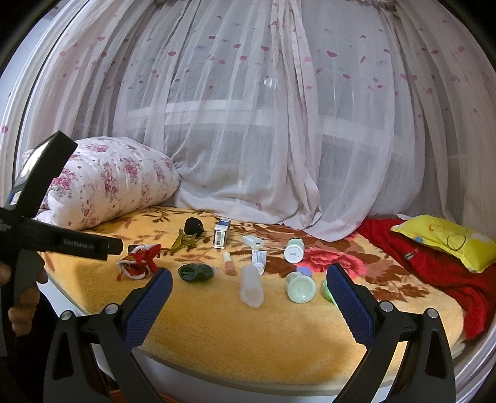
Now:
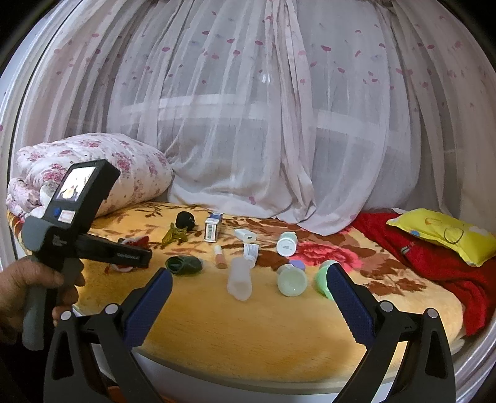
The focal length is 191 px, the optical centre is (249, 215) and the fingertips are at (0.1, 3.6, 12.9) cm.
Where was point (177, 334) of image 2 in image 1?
[192, 340]
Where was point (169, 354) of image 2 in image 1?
[184, 360]
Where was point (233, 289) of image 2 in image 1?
[245, 296]
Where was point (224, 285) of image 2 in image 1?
[236, 293]
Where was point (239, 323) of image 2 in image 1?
[252, 329]
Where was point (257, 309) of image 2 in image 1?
[267, 315]
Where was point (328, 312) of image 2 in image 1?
[333, 316]
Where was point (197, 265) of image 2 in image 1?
[209, 272]
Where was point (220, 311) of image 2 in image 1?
[233, 318]
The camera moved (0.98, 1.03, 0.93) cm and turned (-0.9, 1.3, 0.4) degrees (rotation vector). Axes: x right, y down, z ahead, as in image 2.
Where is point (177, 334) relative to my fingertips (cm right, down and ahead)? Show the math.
Same point in image 1: (192, 340)
Lens distortion: too large to triangulate
Estimated depth ≈ 15.8 cm
Right of the camera ≈ -7.5 cm
Down from the camera ≈ 12.2 cm
Offset = (right, down, depth) - fingertips = (-7.5, 12.2, 15.8) - (0.1, 3.6, 12.9) = (-7.6, 8.6, 2.9) cm
Would closing now pinch that exact spot? no
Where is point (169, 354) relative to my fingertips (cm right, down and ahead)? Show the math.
Same point in image 1: (184, 360)
Lens distortion: too large to triangulate
Estimated depth ≈ 14.7 cm
Right of the camera ≈ -8.4 cm
Down from the camera ≈ 14.6 cm
Offset = (right, down, depth) - fingertips = (-8.4, 14.6, 14.7) - (0.1, 3.6, 12.9) = (-8.5, 11.0, 1.8) cm
Would closing now pinch that exact spot? no
